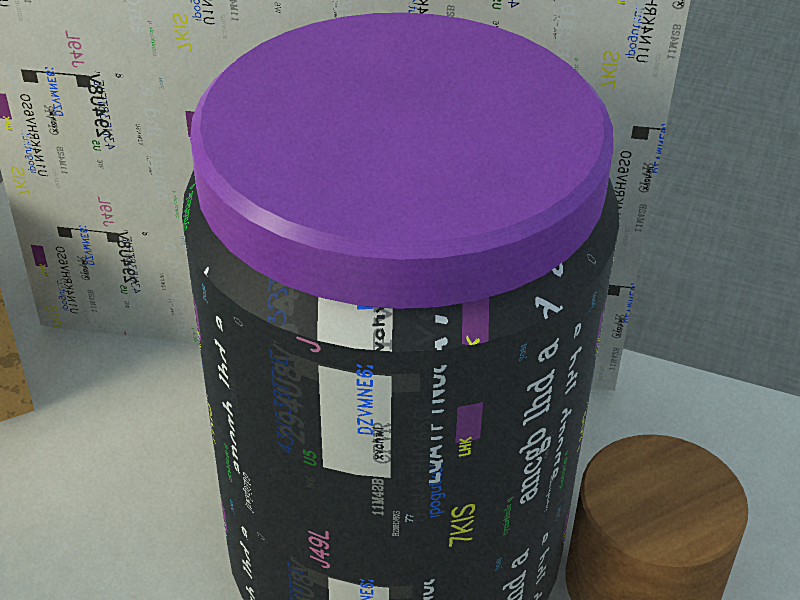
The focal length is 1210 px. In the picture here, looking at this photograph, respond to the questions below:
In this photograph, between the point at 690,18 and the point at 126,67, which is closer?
the point at 126,67

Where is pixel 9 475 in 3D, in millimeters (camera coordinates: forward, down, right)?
(332, 48, -107)

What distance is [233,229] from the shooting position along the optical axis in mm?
212

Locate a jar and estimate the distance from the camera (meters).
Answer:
(398, 305), 0.206 meters

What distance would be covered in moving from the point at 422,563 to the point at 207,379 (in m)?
0.059

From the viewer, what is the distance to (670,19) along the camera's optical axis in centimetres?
27.5

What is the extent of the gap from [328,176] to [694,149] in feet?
0.882

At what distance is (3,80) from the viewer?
1.030 feet

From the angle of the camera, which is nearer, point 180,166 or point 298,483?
point 298,483

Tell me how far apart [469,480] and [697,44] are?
1.060ft

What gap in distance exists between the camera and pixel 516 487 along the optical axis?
24.6cm

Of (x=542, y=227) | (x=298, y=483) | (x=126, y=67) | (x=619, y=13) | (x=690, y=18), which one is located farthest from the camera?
(x=690, y=18)

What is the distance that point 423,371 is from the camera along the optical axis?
0.698ft

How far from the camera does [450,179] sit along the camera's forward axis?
21.2 centimetres

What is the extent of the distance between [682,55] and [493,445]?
1.022ft

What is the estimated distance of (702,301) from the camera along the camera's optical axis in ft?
1.274

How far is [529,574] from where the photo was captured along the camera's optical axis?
0.275 m

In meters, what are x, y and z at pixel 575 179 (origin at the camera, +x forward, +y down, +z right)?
(0.213, -0.021, 0.031)
